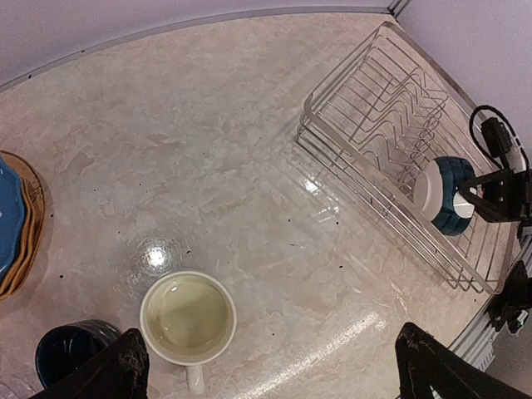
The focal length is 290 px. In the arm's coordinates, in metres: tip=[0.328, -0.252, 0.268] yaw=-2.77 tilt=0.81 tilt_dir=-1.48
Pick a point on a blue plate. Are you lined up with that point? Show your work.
Blue plate: at (12, 203)
Going straight down, the gripper lands at: (210, 308)
Offset right in the image ≈ -0.242 m
Offset up in the image ≈ 0.096 m
Image right, in the arm's axes = (cos(yaw), sin(yaw)) = (cos(-2.77), sin(-2.77)) = (-0.932, -0.363)
Image up, in the arm's axes = (-sin(yaw), cos(yaw)) = (0.363, -0.932)
Move = offset right × image right + offset up × image up = -0.242 × (-0.932, -0.363) + 0.096 × (0.363, -0.932) = (0.260, -0.002) m
Goal = tip + move = (0.328, -0.252) + (0.260, -0.002) = (0.588, -0.254) m
Length of the move = √(0.260² + (-0.002)²) = 0.260 m
Lined up (within 0.02 m)? 0.260 ≥ 0.02, so no
